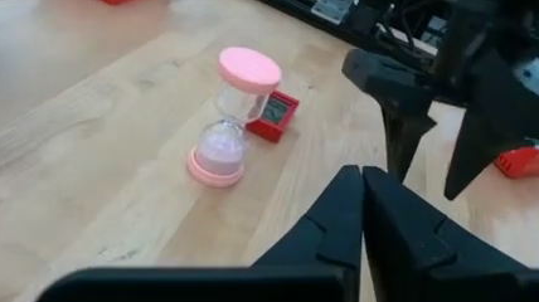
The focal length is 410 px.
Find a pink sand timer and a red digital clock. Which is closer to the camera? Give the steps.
Pink sand timer: pixel (249, 72), depth ≈ 26.8 cm
Red digital clock: pixel (270, 125), depth ≈ 37.3 cm
Depths: 26.8 < 37.3
Closer: pink sand timer
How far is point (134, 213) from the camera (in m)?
0.265
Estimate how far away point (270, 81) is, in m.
0.270
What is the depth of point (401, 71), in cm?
27.0
